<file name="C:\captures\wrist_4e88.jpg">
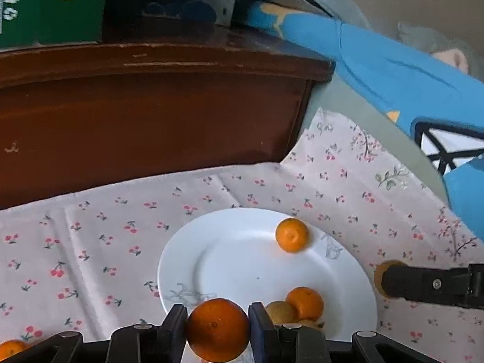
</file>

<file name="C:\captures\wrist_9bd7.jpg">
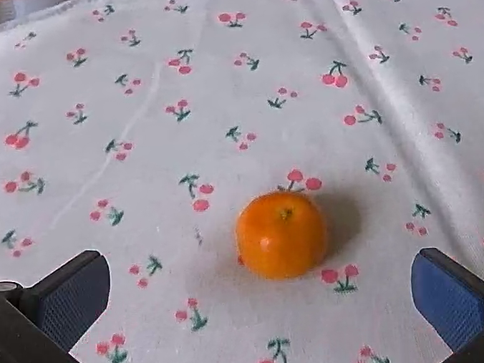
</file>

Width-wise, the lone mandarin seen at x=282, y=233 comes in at 3.2 cm.
